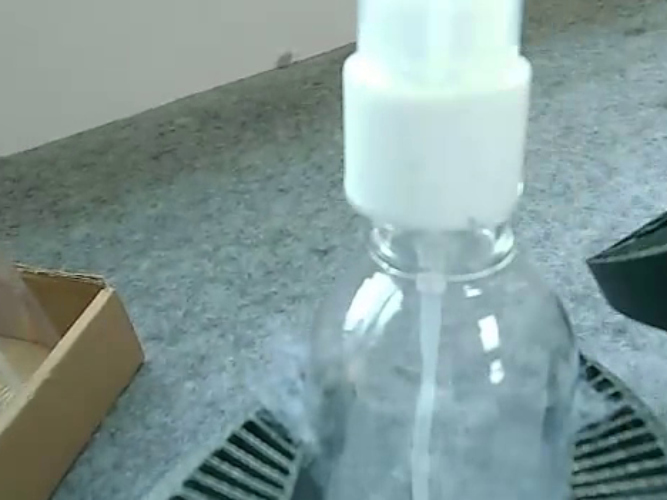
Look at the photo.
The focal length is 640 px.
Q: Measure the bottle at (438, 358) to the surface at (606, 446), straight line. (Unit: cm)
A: 3.0
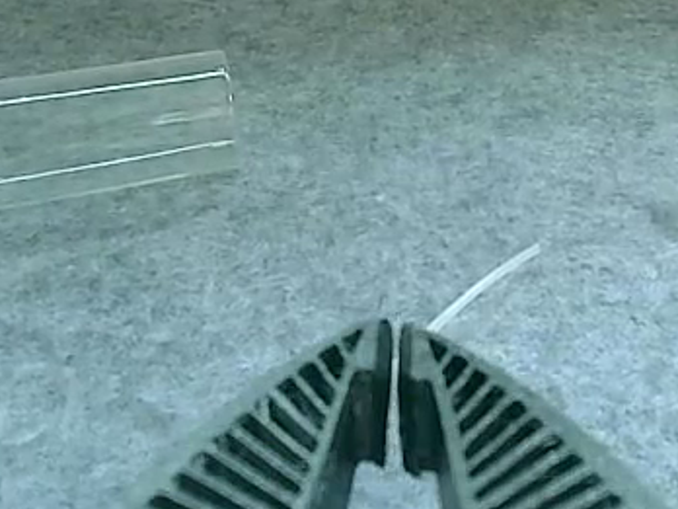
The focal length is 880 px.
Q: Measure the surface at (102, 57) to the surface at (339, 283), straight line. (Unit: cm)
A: 16.4
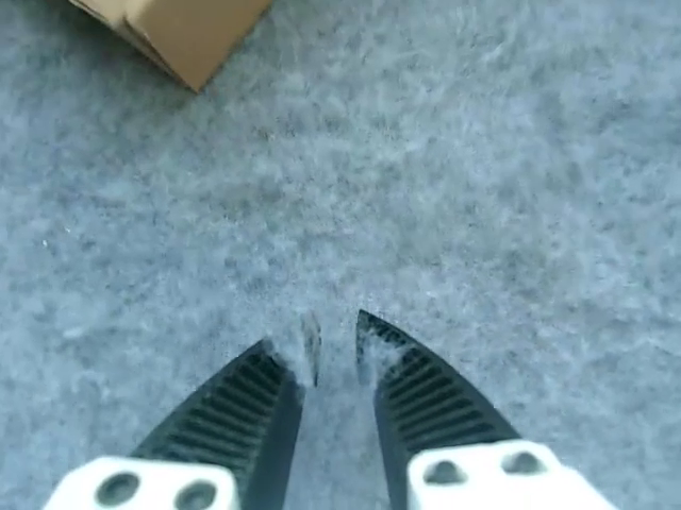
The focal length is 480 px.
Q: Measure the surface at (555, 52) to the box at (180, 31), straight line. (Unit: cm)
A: 10.4
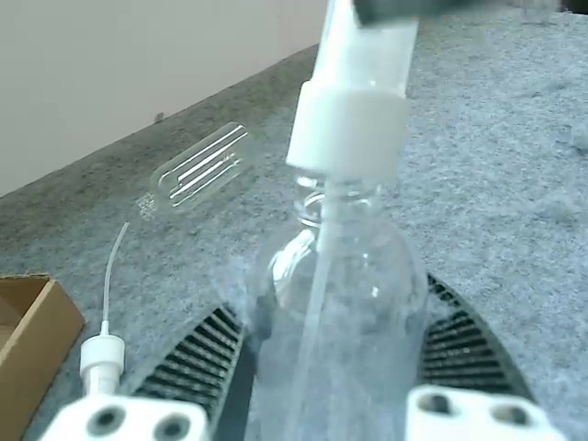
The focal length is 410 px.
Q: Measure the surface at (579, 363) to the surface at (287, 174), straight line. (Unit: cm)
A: 24.5
